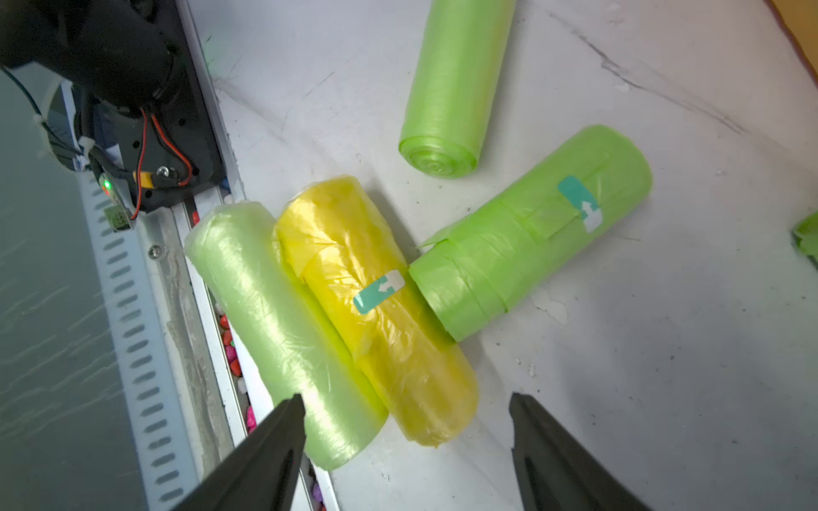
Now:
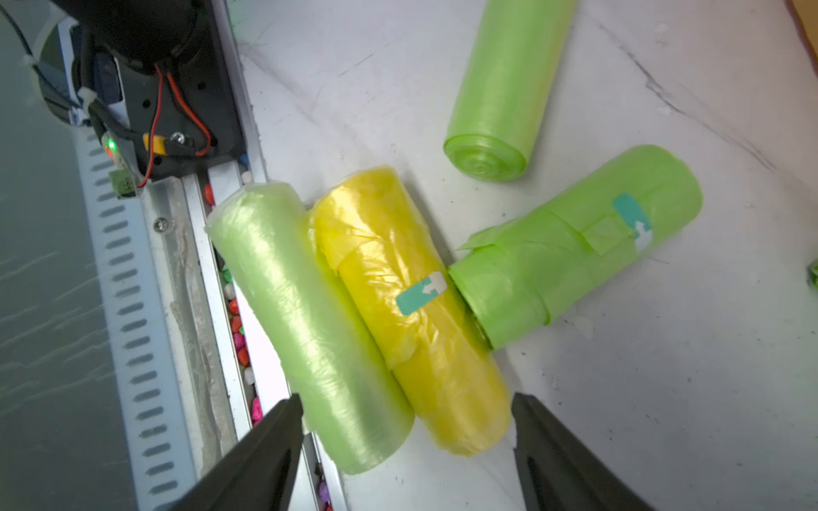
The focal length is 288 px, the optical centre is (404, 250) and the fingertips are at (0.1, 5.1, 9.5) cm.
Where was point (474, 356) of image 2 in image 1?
[431, 348]
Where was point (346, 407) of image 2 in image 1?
[315, 404]
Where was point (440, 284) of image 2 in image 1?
[397, 281]
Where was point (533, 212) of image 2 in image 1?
[486, 204]
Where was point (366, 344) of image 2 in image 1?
[334, 344]
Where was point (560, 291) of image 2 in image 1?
[513, 278]
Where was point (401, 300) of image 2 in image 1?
[358, 300]
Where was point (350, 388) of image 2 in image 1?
[319, 387]
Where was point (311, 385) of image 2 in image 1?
[282, 387]
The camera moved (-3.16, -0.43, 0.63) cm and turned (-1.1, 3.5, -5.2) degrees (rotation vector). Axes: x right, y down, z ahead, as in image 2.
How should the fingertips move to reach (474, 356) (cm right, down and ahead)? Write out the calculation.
In image 1: (431, 348)
Lens distortion: small
Corrected for the turn = (431, 348) rotated by (1.1, -3.5, 5.2) degrees = (405, 343)
Parallax in x = 405 - 474 = -69 px
Pixels from centre = 405 - 404 = 1 px
Depth = (focal length × move right - pixels from centre × move ahead) / parallax = (288 × (-3.16) - 1 × 0.63) / (-69) = (-910.08 - 0.63) / (-69) = -910.71 / (-69) = 13.2 cm
Right of the camera ≈ 3.2 cm
Down from the camera ≈ 4.5 cm
From the fingertips = (right, down, depth) - fingertips = (3.2, 4.5, 13.2) - (0.1, 5.1, 9.5) = (3.1, -0.6, 3.7) cm
Between the fingers? no
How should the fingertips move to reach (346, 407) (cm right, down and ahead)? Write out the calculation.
In image 1: (315, 404)
Lens distortion: small
Corrected for the turn = (315, 404) rotated by (1.1, -3.5, 5.2) degrees = (283, 391)
Parallax in x = 283 - 346 = -63 px
Pixels from centre = 283 - 404 = -121 px
Depth = (focal length × move right - pixels from centre × move ahead) / parallax = (288 × (-3.16) - (-121) × 0.63) / (-63) = (-910.08 - (-76.23)) / (-63) = -833.85 / (-63) = 13.2 cm
Right of the camera ≈ -2.6 cm
Down from the camera ≈ 6.7 cm
From the fingertips = (right, down, depth) - fingertips = (-2.6, 6.7, 13.2) - (0.1, 5.1, 9.5) = (-2.7, 1.6, 3.7) cm
Between the fingers? no
